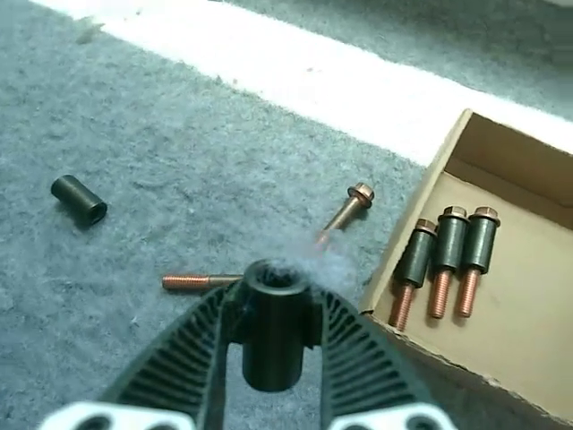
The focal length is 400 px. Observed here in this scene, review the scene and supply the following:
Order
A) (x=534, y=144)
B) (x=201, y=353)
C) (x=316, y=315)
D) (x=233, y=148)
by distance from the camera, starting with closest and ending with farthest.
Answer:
(x=201, y=353)
(x=316, y=315)
(x=534, y=144)
(x=233, y=148)

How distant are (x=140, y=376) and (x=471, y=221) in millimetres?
241

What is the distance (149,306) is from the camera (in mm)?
251

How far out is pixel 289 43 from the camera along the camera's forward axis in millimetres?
345

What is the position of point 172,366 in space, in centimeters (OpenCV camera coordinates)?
(-2.7, 3.3, 8.7)

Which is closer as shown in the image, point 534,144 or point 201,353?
point 201,353

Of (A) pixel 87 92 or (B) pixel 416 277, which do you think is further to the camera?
(A) pixel 87 92

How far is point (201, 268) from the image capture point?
26.3cm

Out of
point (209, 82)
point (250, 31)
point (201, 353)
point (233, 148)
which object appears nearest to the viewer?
point (201, 353)

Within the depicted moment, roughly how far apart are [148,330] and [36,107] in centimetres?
19.5

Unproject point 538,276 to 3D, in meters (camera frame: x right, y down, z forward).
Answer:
(0.161, 0.040, 0.270)

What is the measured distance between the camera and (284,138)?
306mm

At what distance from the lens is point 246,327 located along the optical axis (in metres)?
0.12

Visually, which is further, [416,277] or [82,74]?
[82,74]

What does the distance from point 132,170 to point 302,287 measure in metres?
0.22

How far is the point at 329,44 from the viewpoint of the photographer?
34.7cm

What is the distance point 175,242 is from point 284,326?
0.17m

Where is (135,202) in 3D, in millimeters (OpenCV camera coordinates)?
(-111, -9, 279)

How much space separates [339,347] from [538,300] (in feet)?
0.73

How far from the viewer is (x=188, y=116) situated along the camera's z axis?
31.0 cm

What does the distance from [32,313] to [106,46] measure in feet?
0.71

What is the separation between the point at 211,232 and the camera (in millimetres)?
273

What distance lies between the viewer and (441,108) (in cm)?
32.4
